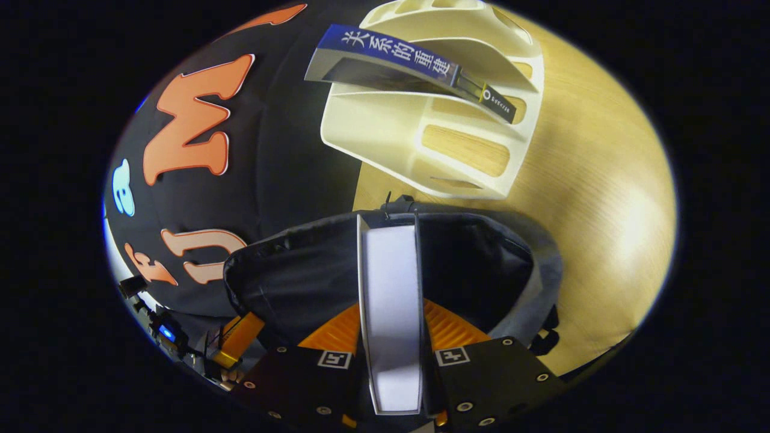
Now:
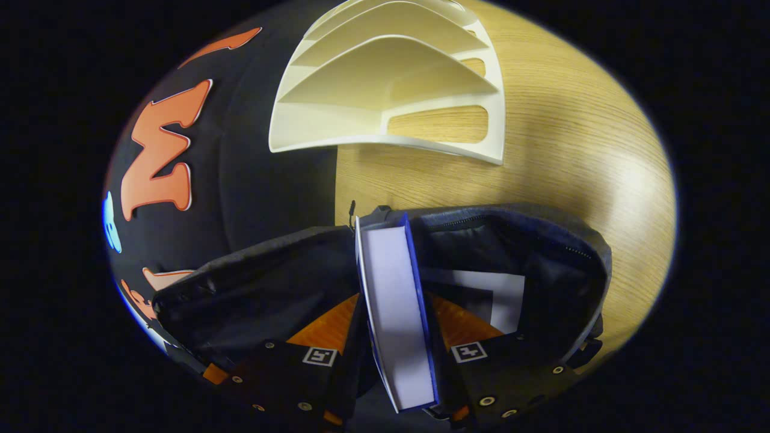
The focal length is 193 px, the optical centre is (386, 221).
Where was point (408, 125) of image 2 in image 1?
[443, 137]
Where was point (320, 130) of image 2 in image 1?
[367, 130]
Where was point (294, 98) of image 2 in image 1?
[347, 94]
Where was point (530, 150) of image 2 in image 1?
[528, 194]
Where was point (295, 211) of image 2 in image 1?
[322, 182]
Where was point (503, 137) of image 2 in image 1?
[514, 182]
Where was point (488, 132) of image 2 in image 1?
[505, 172]
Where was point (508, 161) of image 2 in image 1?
[509, 196]
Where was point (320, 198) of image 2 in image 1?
[346, 172]
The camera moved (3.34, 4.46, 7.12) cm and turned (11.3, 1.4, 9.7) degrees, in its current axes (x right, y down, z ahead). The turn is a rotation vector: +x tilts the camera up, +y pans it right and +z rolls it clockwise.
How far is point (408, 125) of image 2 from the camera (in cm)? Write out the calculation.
Match in image 1: (443, 137)
Lens distortion: too large to triangulate
Estimated depth ≈ 24.3 cm
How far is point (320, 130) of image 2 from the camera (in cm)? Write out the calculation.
Match in image 1: (367, 130)
Lens distortion: too large to triangulate
Estimated depth ≈ 23.9 cm
